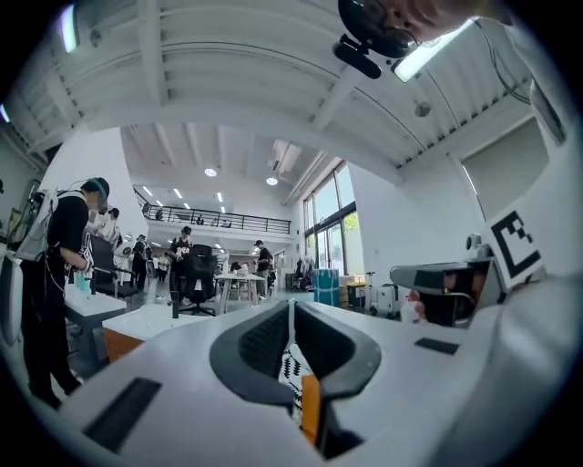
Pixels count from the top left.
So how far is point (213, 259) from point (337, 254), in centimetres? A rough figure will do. roughly 394 centimetres
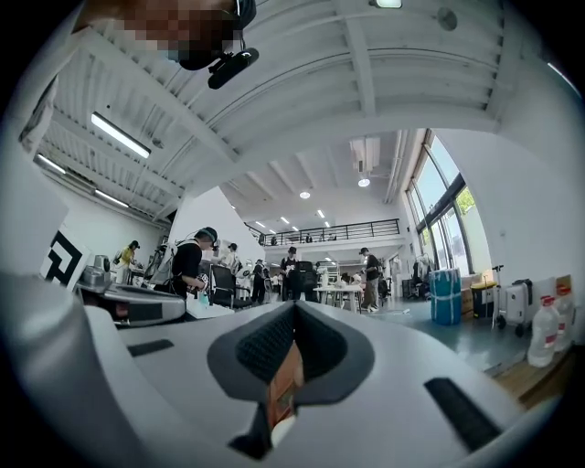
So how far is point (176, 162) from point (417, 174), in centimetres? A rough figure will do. roughly 737 centimetres
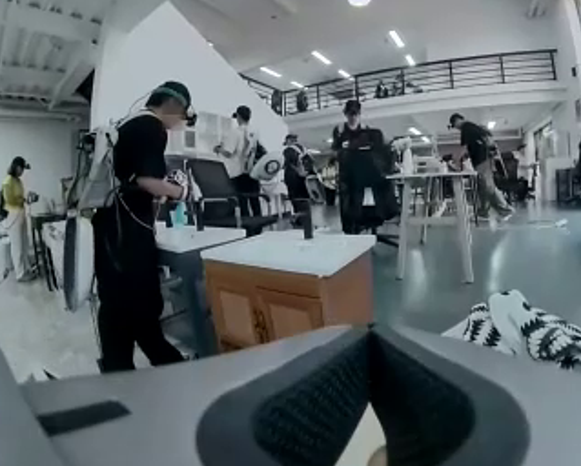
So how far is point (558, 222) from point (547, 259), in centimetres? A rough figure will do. roughly 170 centimetres
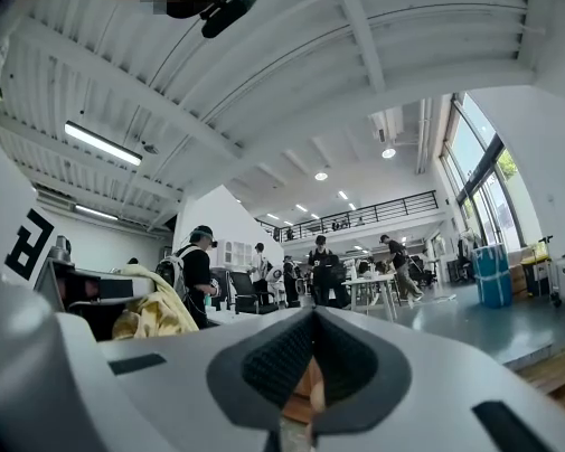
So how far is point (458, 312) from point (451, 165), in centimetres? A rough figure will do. roughly 538 centimetres
